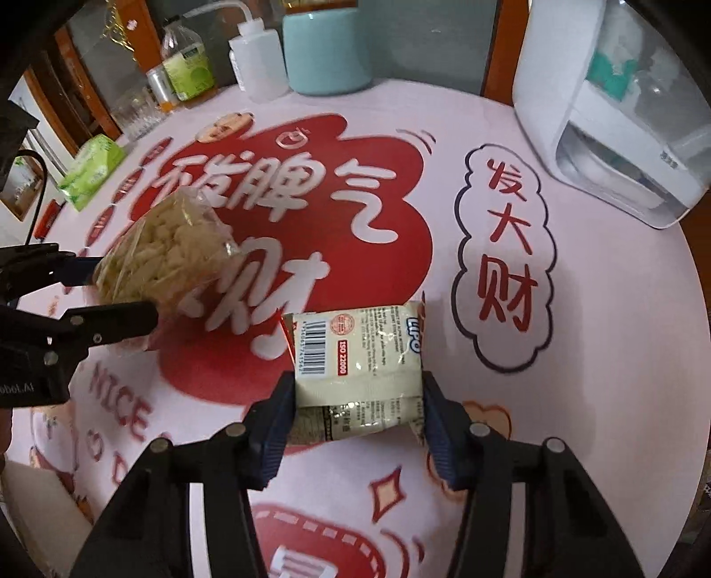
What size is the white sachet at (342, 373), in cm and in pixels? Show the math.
Real size: about 5.0 cm
Opposite edges: (295, 379), (421, 364)
Size in the image = sqrt((421 - 295)^2 + (379 - 364)^2) = 127 px
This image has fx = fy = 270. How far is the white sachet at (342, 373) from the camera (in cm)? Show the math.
Distance = focal length * real size / size in the image = 270 * 5.0 / 127 = 10.6 cm
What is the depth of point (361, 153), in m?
0.208
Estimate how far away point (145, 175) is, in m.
0.236
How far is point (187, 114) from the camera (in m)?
0.298
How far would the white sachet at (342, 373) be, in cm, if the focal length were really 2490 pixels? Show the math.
Distance = focal length * real size / size in the image = 2490 * 5.0 / 127 = 98.0 cm
